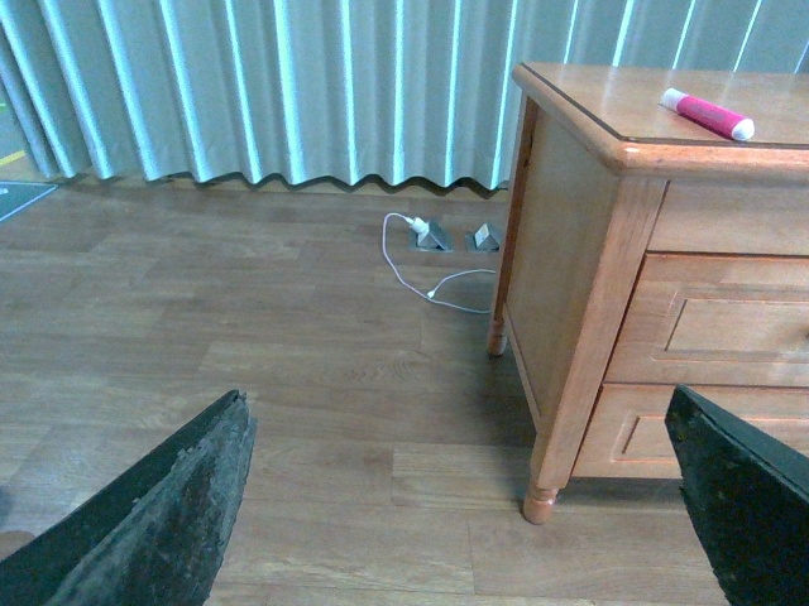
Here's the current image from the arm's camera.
Question: Along the gripper's pointing direction, would the taller light-wood drawer at (705,217) lie beyond a 20cm advance? Return a boolean.
Answer: true

Question: The taller light-wood drawer at (705,217), left of the hand or right of it?
Answer: right

